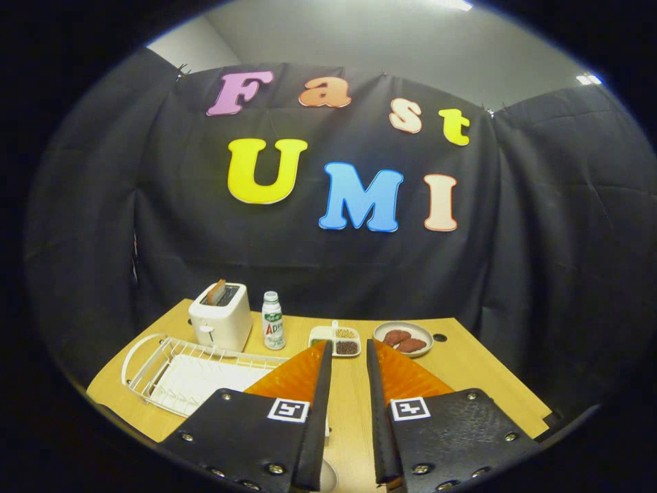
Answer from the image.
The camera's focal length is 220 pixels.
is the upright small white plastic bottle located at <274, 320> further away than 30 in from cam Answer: No
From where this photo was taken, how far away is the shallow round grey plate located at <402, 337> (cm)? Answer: 62.4 cm
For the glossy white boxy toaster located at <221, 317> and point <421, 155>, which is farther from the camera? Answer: Point <421, 155>
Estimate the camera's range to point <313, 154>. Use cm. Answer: 82.6 cm
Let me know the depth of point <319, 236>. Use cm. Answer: 87.9 cm
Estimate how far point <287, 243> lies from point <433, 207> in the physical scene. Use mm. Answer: 645 mm
